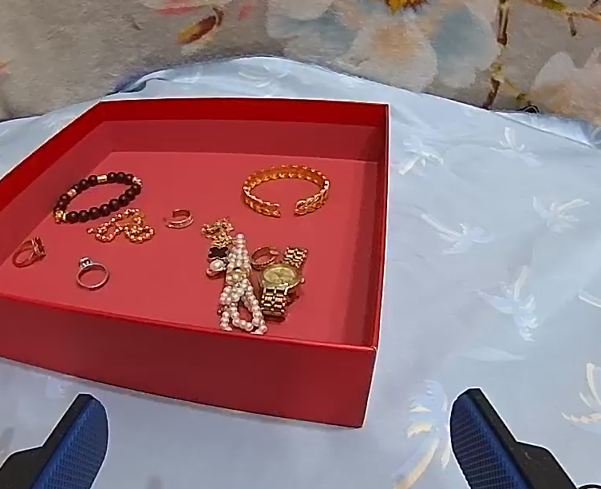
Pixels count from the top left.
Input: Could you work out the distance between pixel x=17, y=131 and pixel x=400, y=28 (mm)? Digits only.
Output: 406
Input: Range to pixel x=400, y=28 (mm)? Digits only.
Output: 430
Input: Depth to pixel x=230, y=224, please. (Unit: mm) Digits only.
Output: 312
